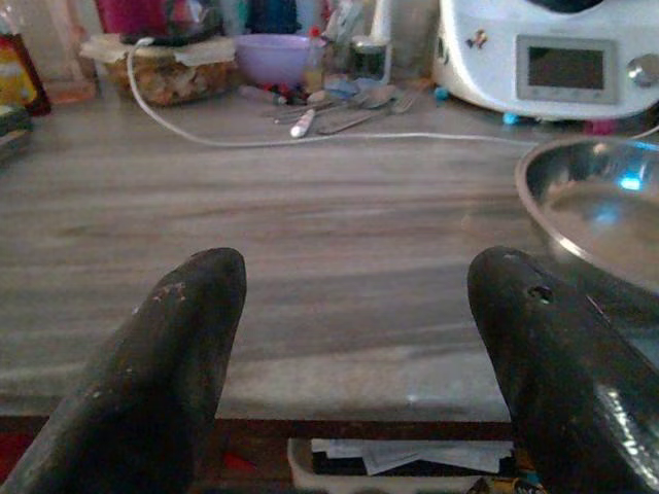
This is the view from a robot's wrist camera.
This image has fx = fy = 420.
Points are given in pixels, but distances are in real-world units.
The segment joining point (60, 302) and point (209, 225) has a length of 94 mm.
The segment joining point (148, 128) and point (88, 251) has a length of 231 mm.
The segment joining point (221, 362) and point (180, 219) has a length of 209 mm.
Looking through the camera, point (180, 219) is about 274 mm away.
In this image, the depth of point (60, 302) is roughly 203 mm.
